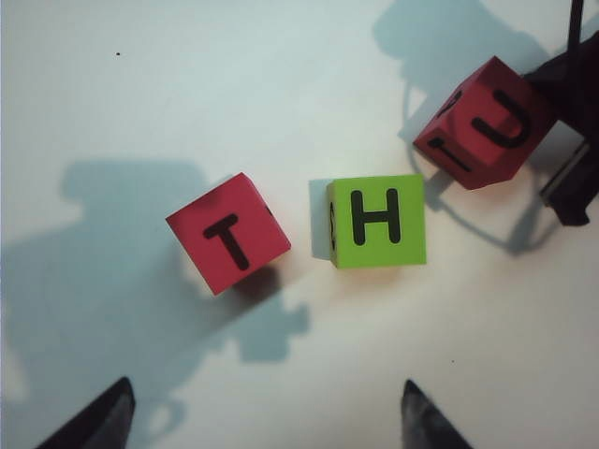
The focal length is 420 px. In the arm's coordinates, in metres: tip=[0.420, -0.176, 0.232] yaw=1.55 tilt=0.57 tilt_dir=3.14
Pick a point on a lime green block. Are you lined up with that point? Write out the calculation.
Lime green block: pixel (377, 212)
Going straight down, the gripper lands at: (295, 299)
Offset right in the picture ≈ 0.047 m
Offset up in the picture ≈ 0.055 m
Picture right, in the arm's axes = (cos(yaw), sin(yaw)) = (cos(1.55), sin(1.55)) = (0.021, 1.000)
Picture up, in the arm's axes = (-sin(yaw), cos(yaw)) = (-1.000, 0.021)
Move = offset right · picture right + offset up · picture up = 0.047 · (0.021, 1.000) + 0.055 · (-1.000, 0.021) = (-0.054, 0.048) m
New position = tip + move = (0.420, -0.176) + (-0.054, 0.048) = (0.366, -0.128) m
Distance to move = √((-0.054)² + 0.048²) = 0.072 m
Lined up (within 0.02 m)? 0.072 ≥ 0.02, so no
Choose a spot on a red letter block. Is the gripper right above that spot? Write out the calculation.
Red letter block: pixel (493, 121)
Going straight down, the gripper lands at: (295, 299)
Offset right in the picture ≈ 0.111 m
Offset up in the picture ≈ 0.108 m
Picture right, in the arm's axes = (cos(yaw), sin(yaw)) = (cos(1.55), sin(1.55)) = (0.021, 1.000)
Picture up, in the arm's axes = (-sin(yaw), cos(yaw)) = (-1.000, 0.021)
Move = offset right · picture right + offset up · picture up = 0.111 · (0.021, 1.000) + 0.108 · (-1.000, 0.021) = (-0.106, 0.113) m
New position = tip + move = (0.420, -0.176) + (-0.106, 0.113) = (0.314, -0.063) m
Distance to move = √((-0.106)² + 0.113²) = 0.155 m
Lined up (within 0.02 m)? 0.155 ≥ 0.02, so no
